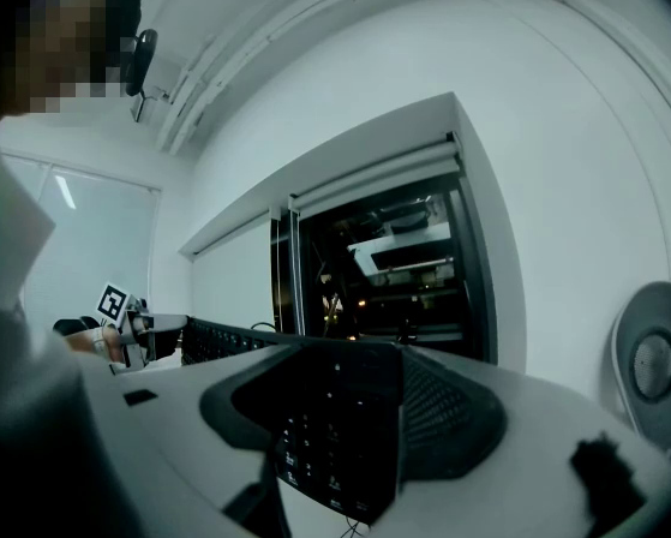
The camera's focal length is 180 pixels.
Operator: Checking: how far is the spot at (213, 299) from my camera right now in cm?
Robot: 121.9 cm.
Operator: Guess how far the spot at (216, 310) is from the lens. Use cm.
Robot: It's roughly 117.8 cm from the lens.
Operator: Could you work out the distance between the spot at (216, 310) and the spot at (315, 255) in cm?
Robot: Approximately 87.7 cm.
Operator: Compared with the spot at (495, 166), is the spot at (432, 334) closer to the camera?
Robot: No.
